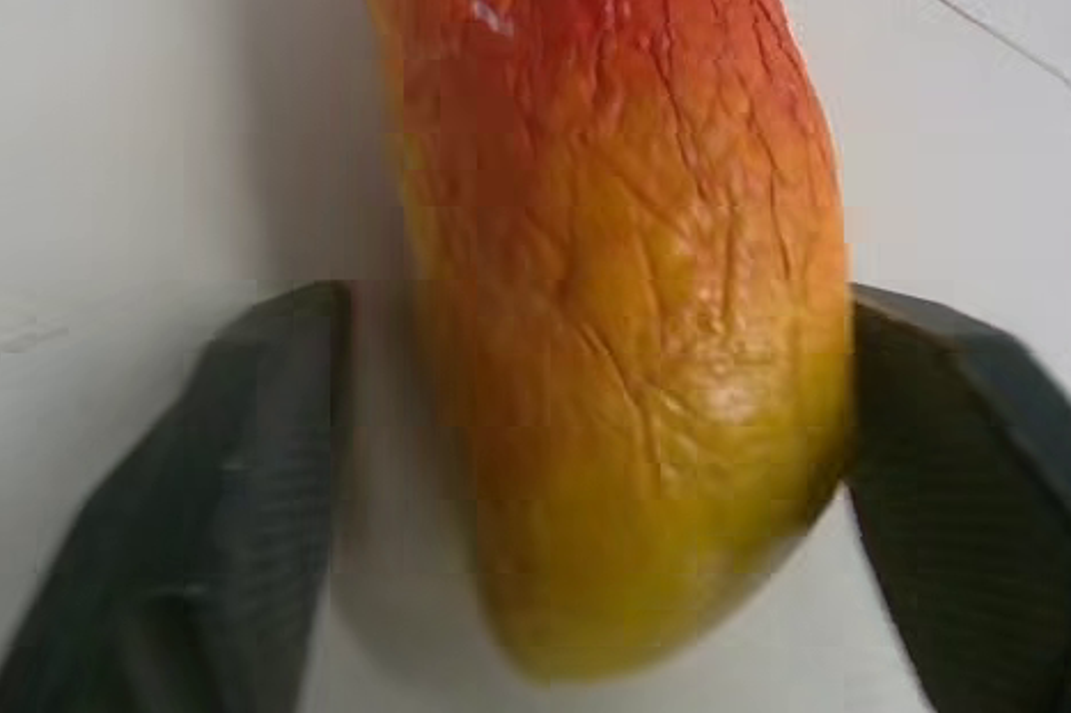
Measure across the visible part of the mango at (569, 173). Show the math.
True span ≈ 3.7 cm
Edges: (404, 201), (827, 131)
Span in pixels = √((827 - 404)² + (201 - 131)²) = 429 px
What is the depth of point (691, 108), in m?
0.07
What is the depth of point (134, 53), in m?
0.12
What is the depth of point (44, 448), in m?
0.10
